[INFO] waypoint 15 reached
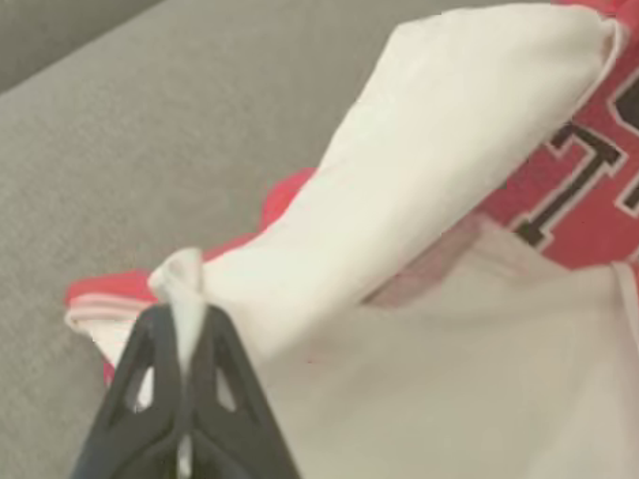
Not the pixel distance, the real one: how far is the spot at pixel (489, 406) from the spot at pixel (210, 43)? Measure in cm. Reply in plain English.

Measured point to point, the spot at pixel (489, 406) and the spot at pixel (210, 43) are 20.6 cm apart.

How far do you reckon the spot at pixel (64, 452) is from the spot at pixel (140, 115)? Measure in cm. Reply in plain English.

The Euclidean distance from the spot at pixel (64, 452) to the spot at pixel (140, 115) measures 15.1 cm.

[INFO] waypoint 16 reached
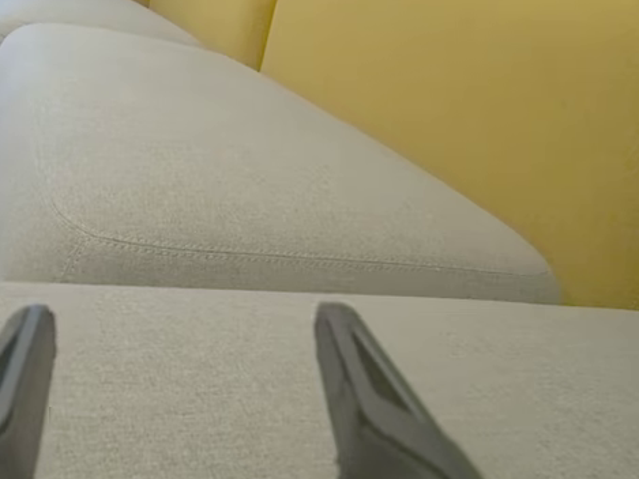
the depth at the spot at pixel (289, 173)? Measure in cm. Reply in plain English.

In camera coordinates, the spot at pixel (289, 173) has a depth of 69.4 cm.

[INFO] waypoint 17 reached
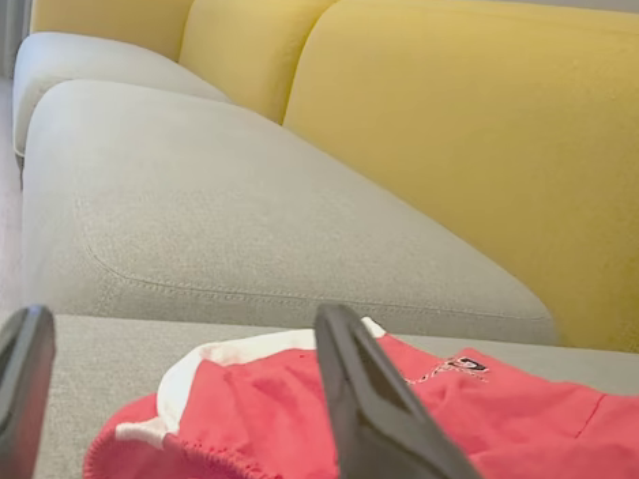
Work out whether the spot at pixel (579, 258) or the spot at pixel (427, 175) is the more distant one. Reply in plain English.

For the spot at pixel (579, 258) versus the spot at pixel (427, 175), the deeper object is the spot at pixel (427, 175).

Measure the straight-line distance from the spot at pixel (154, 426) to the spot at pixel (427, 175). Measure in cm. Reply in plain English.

Taking depth into account, the spot at pixel (154, 426) and the spot at pixel (427, 175) are 95.8 cm apart.

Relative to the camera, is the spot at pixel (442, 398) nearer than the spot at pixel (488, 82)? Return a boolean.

true

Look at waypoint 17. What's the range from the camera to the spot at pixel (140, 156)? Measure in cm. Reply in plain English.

The camera is separated from the spot at pixel (140, 156) by 88.4 cm.

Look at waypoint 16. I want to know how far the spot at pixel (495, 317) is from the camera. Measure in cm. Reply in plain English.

The picture puts the spot at pixel (495, 317) at a depth of 46.7 cm.

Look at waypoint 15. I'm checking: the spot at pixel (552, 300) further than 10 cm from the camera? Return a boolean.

true

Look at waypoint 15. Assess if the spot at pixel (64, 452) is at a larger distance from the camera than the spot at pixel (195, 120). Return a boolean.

false

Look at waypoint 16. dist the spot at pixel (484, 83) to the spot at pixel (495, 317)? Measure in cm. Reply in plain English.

A straight line from the spot at pixel (484, 83) to the spot at pixel (495, 317) would be 57.7 cm long.

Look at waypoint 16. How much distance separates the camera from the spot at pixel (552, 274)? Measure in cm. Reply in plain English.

The z-distance from the camera to the spot at pixel (552, 274) is 78.8 cm.

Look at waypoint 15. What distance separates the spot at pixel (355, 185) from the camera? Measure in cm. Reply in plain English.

Measured from the camera, the spot at pixel (355, 185) is 14.6 cm away.

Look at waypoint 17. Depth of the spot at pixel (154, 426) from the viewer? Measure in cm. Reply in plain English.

The spot at pixel (154, 426) appears at a camera distance of 24.7 cm.

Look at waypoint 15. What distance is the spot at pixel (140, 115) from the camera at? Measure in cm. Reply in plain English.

By my estimate, the spot at pixel (140, 115) is 28.0 cm from the camera.

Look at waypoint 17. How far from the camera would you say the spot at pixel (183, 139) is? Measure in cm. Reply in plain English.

Looking through the camera, the spot at pixel (183, 139) is about 101.1 cm away.

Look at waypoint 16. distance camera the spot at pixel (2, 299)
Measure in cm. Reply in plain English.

The camera sees the spot at pixel (2, 299) at a depth of 31.2 cm.

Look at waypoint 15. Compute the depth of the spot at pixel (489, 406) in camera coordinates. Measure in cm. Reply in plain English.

The camera is separated from the spot at pixel (489, 406) by 20.1 cm.

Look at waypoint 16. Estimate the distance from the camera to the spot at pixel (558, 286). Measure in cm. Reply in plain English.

From the lens, the spot at pixel (558, 286) is about 78.9 cm away.

